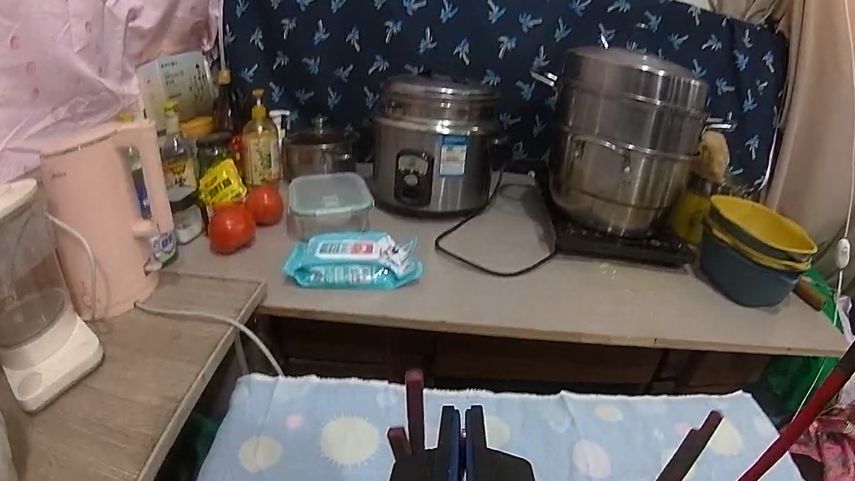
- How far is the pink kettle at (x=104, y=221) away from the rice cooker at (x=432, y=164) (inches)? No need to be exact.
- ~22 inches
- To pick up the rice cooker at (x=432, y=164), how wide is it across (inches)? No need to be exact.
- ~9 inches
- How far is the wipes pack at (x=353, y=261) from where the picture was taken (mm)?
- ~634 millimeters
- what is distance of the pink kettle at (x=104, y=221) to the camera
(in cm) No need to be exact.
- ~43 centimeters
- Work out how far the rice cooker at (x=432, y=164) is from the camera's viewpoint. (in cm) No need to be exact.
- ~78 centimeters
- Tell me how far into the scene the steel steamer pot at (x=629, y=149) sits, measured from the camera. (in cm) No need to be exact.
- ~68 centimeters
